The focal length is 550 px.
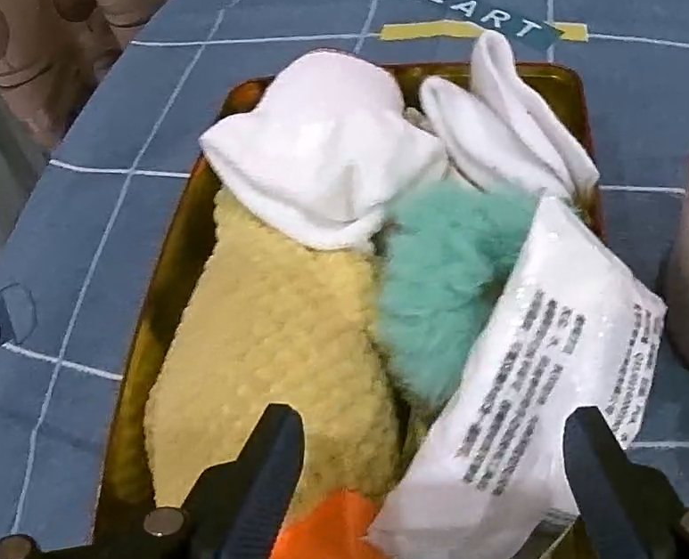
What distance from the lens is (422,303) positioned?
162 mm

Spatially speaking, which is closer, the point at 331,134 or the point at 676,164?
the point at 331,134

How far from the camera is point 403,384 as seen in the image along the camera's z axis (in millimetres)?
164

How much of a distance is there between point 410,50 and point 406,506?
28.8 cm

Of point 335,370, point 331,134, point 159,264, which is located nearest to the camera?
point 335,370

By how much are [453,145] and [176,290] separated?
5.17 inches

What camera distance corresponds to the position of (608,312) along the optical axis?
14.3 centimetres

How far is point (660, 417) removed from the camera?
188mm

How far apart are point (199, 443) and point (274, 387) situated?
1.28 inches

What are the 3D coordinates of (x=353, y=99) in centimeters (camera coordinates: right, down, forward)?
(0.2, -7.0, 20.6)

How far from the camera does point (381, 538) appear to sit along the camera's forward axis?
138 mm

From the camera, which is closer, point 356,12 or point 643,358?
point 643,358

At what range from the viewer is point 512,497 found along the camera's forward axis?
132mm

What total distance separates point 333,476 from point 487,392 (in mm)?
49

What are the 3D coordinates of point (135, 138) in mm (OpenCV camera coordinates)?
(-146, -94, 348)

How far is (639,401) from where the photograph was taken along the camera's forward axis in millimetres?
139

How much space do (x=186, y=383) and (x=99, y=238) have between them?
7.08 inches

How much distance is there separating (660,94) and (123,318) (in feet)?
1.077

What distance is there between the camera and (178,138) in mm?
339

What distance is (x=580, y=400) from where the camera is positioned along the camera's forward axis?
13.5cm

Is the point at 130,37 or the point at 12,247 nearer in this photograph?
the point at 12,247

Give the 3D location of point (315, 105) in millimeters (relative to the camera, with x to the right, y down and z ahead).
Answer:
(-13, -68, 208)

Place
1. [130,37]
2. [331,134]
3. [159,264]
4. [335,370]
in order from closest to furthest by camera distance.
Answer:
[335,370] < [331,134] < [159,264] < [130,37]
